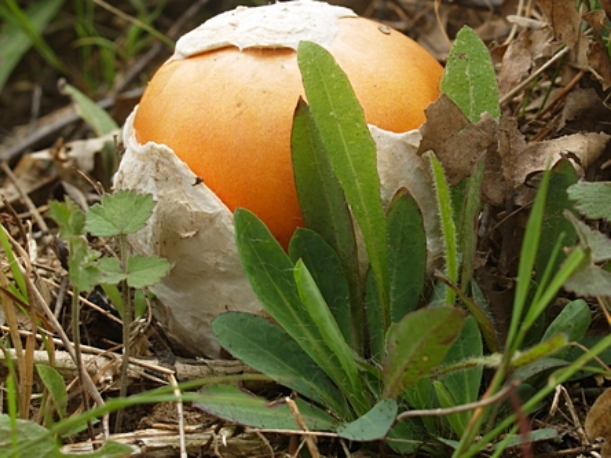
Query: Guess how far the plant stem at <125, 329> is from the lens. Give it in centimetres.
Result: 29.7 centimetres
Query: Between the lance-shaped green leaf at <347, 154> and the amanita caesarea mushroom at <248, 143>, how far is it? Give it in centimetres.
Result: 2.5 centimetres
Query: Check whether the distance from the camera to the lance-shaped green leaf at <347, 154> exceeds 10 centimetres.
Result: yes
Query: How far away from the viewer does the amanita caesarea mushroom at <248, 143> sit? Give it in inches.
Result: 12.2 inches
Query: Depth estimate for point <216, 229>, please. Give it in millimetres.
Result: 310 millimetres
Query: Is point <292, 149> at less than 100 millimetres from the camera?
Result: no
